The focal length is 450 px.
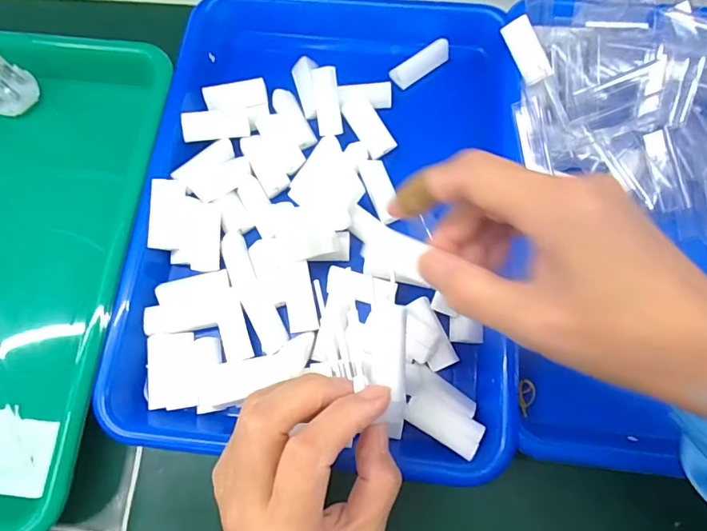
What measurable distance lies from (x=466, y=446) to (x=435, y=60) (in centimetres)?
27.3

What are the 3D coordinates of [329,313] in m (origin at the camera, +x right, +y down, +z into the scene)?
(-0.016, 0.031, 0.293)

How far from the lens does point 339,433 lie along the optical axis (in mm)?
184

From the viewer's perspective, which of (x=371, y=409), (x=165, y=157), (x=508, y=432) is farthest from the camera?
(x=165, y=157)

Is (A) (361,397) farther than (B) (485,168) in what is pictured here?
Yes

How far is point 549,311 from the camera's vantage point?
171 millimetres

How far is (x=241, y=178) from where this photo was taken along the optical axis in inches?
12.76

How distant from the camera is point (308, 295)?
0.969ft

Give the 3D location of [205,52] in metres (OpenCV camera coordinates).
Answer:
(-0.114, -0.164, 0.348)

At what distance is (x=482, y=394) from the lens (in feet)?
0.914

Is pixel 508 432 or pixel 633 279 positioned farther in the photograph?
pixel 508 432

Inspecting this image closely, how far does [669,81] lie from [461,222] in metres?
0.201

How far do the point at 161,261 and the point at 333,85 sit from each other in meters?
0.171

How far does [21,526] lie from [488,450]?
26.1cm

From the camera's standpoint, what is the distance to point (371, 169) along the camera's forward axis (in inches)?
12.69

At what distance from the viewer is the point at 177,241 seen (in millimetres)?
304

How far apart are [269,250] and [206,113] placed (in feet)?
0.365

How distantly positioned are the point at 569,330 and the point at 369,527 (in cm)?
12.8

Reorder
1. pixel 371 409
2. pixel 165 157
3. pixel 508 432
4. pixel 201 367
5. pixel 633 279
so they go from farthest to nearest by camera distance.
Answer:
pixel 165 157
pixel 201 367
pixel 508 432
pixel 371 409
pixel 633 279

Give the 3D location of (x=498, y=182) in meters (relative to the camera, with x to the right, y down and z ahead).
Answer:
(0.056, -0.032, 0.173)

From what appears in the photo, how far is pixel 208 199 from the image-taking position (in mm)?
308

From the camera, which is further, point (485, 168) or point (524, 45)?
point (524, 45)

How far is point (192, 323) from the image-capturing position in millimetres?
292
